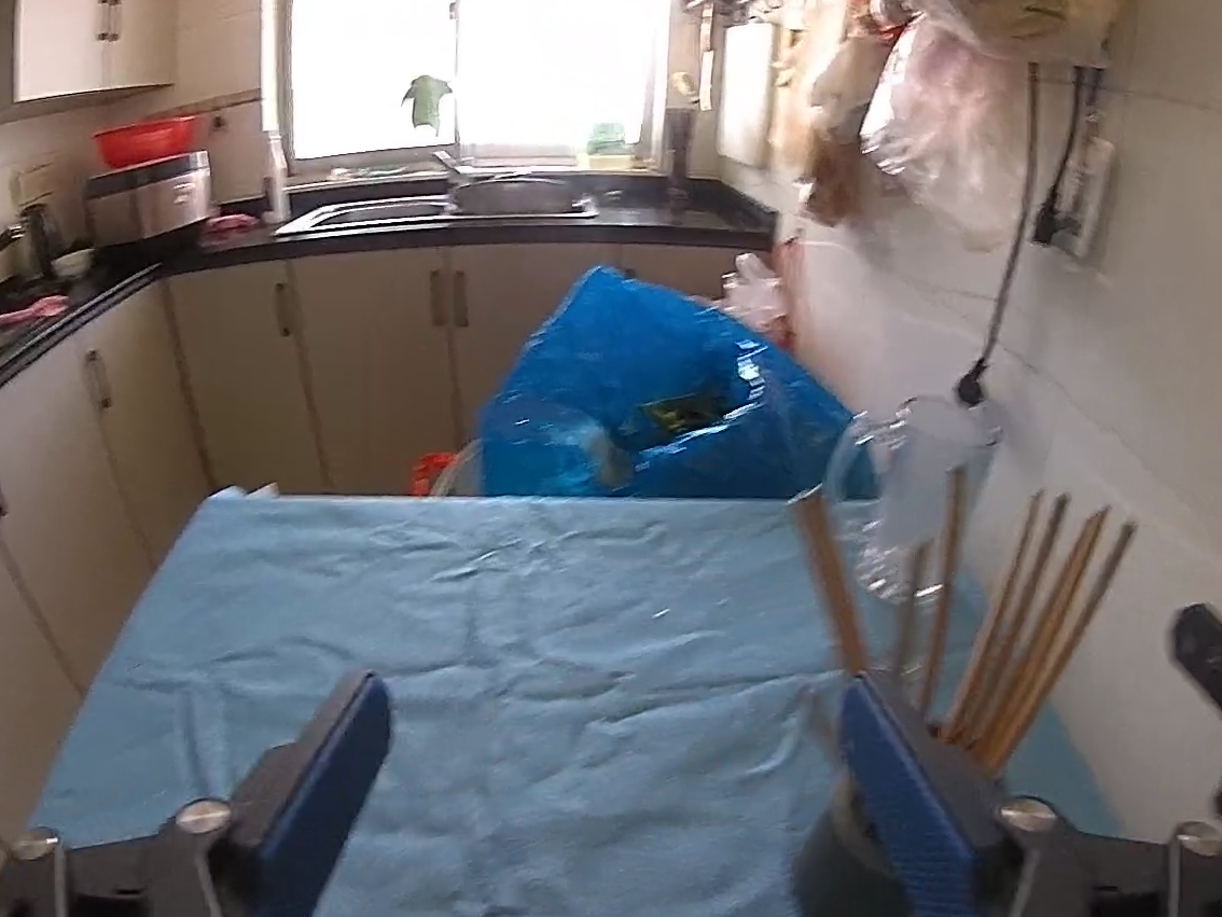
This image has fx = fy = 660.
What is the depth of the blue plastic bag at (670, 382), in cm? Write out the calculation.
Actual size ≈ 38.9 cm
Edge pixels: (505, 380), (822, 385)
Apparent size = √((822 - 505)² + (385 - 380)²) = 317 px
Depth = focal length × actual size / apparent size = 660 × 38.9 / 317 = 81.0 cm
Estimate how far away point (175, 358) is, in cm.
135.2
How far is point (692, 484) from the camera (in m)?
0.649
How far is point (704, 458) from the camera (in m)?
0.643
